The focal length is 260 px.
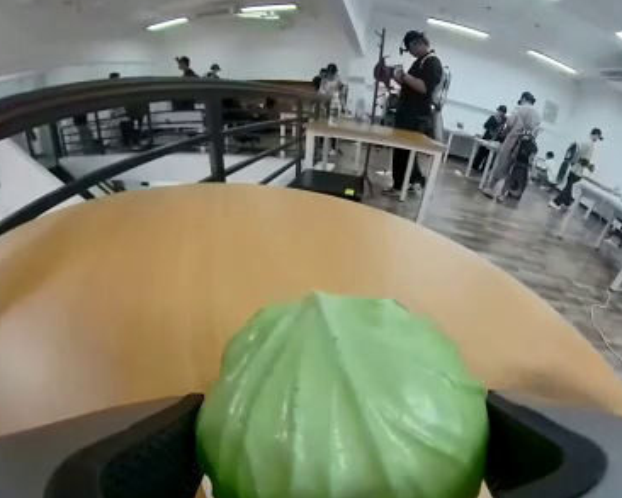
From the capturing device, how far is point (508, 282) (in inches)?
10.76

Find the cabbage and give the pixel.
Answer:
[344,458]

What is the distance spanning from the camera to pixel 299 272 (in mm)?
269

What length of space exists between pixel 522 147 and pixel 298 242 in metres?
4.326

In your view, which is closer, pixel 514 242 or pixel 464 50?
pixel 514 242

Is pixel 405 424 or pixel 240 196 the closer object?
pixel 405 424

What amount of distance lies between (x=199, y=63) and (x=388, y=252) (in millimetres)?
7562

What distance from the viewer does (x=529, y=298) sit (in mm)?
247

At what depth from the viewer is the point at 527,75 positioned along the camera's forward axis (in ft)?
13.812

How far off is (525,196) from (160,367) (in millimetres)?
5424

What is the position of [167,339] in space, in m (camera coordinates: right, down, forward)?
(-0.115, 0.069, 0.186)

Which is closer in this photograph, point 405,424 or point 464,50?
point 405,424

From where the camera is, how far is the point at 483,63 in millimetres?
4387

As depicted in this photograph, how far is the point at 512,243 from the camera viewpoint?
2.117m

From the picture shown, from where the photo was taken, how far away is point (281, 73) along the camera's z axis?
545.6 centimetres

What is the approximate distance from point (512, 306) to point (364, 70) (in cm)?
642.9

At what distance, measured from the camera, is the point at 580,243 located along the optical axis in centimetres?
229.4

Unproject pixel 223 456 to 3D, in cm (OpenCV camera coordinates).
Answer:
(-3.3, 7.2, 7.3)
